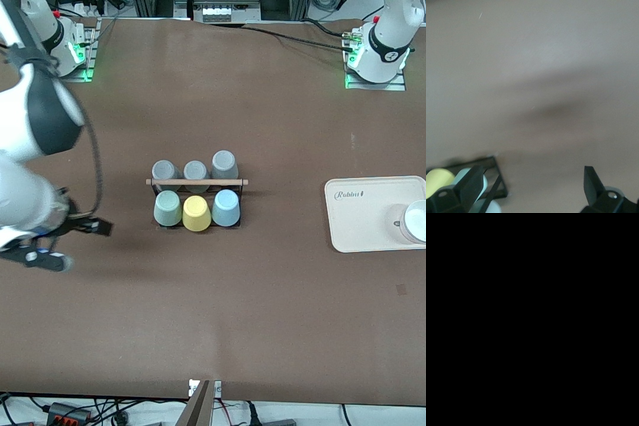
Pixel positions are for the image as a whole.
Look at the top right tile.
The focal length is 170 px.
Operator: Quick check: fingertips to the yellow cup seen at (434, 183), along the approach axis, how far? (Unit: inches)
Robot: 7.6 in or so.
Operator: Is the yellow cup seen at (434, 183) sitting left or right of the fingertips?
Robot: left
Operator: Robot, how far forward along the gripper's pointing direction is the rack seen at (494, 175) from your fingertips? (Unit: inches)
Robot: The rack seen at (494, 175): 12.0 in.
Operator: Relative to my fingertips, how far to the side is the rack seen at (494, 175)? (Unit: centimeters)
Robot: 13.4 cm to the left.
